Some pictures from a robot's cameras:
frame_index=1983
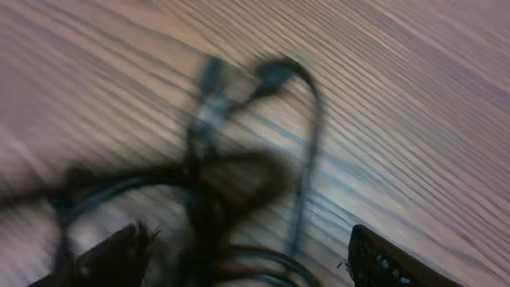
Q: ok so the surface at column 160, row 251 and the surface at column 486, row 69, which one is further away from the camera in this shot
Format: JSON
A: {"value": "surface at column 486, row 69"}
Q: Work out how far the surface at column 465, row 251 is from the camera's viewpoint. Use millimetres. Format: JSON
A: {"value_mm": 135}
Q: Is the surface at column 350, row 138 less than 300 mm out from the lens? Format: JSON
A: {"value": true}
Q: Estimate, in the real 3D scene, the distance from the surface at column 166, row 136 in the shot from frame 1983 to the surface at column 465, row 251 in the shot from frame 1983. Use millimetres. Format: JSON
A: {"value_mm": 174}
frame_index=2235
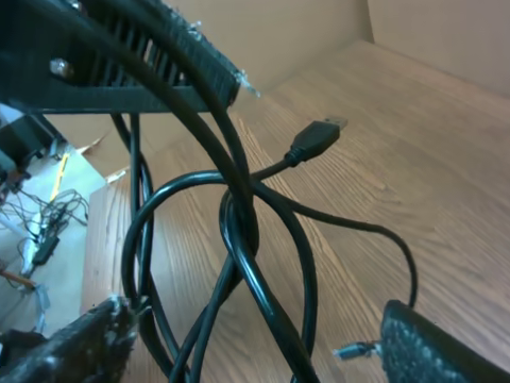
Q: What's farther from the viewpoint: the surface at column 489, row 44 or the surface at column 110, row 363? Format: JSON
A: {"value": "surface at column 489, row 44"}
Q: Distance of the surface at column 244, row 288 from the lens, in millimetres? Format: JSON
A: {"value_mm": 497}
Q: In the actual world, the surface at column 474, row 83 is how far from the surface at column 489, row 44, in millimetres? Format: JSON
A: {"value_mm": 81}
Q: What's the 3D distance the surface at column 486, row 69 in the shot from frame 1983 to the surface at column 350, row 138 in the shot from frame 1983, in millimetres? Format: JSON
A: {"value_mm": 99}
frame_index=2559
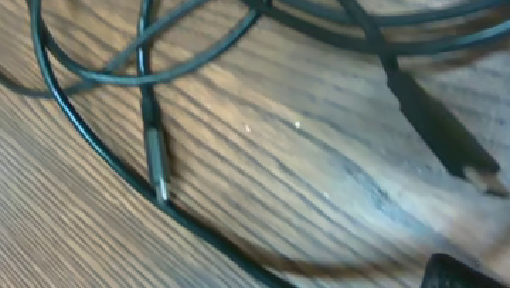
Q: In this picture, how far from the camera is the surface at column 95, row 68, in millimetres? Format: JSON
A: {"value_mm": 207}
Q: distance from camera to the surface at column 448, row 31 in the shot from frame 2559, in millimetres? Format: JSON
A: {"value_mm": 152}
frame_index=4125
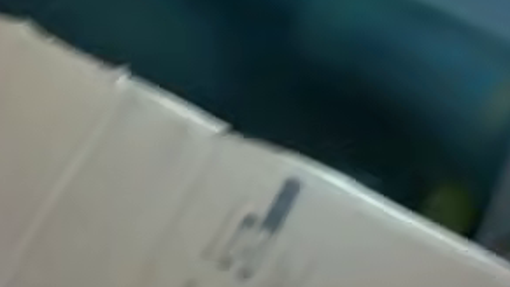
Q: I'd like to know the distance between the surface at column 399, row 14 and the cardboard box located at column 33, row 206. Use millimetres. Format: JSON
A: {"value_mm": 2224}
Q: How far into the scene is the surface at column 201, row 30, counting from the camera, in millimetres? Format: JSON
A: {"value_mm": 2495}
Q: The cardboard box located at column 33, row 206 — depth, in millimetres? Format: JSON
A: {"value_mm": 642}
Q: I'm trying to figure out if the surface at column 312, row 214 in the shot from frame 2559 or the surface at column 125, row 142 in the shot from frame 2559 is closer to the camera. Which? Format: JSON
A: {"value": "surface at column 312, row 214 in the shot from frame 2559"}
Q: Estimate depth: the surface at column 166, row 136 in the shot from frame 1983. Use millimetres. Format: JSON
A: {"value_mm": 150}
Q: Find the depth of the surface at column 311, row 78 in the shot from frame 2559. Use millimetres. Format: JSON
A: {"value_mm": 168}
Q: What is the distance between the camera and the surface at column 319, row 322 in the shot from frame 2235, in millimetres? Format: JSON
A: {"value_mm": 418}
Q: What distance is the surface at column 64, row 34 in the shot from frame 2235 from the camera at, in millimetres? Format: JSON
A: {"value_mm": 122}
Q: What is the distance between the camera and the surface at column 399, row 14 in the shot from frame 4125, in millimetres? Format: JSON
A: {"value_mm": 2568}
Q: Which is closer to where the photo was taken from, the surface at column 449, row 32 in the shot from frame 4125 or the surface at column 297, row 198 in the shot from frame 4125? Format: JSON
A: {"value": "surface at column 297, row 198 in the shot from frame 4125"}
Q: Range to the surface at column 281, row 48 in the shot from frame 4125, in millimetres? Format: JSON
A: {"value_mm": 2480}
